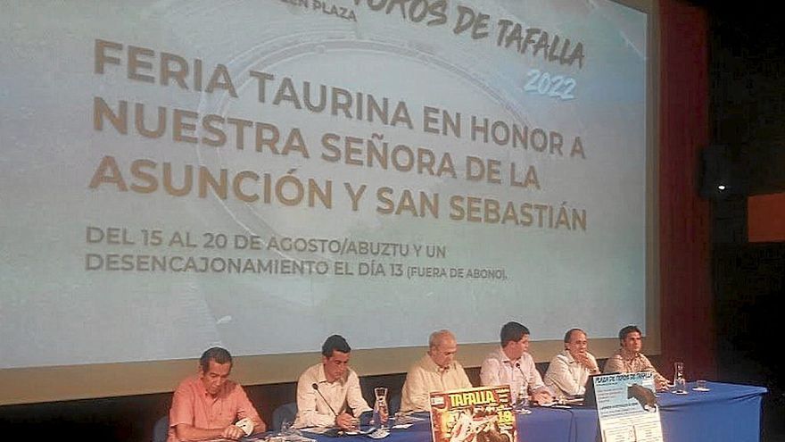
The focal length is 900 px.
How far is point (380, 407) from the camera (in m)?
3.076
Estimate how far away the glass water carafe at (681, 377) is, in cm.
426.6
